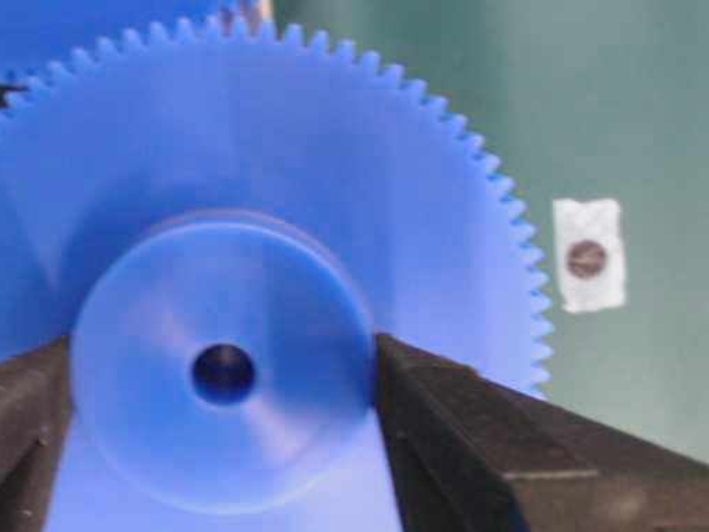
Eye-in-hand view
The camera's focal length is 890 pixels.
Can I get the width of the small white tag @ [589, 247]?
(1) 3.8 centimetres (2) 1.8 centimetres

(2) 1.8 centimetres

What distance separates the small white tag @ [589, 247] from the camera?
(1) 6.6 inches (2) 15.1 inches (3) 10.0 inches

(3) 10.0 inches

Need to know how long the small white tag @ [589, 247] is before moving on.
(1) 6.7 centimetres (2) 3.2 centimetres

(2) 3.2 centimetres

